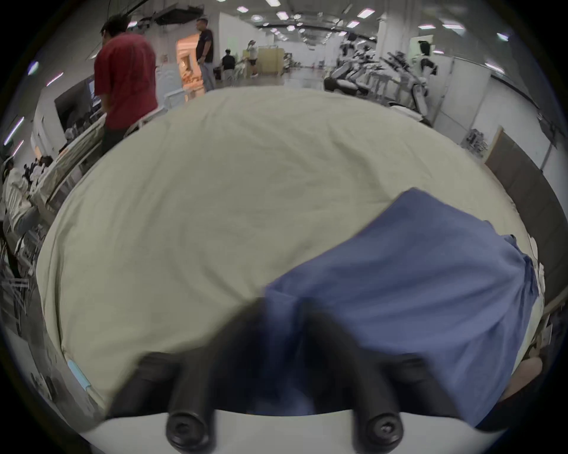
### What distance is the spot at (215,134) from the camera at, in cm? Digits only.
27.5

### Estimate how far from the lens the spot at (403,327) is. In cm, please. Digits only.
11.3

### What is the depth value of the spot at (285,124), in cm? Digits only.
30.5

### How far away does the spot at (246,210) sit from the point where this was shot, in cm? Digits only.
16.4

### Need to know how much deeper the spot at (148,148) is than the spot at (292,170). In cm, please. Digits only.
6.4

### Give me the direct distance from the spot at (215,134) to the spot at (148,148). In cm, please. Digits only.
17.5

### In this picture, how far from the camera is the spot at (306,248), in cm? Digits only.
14.1

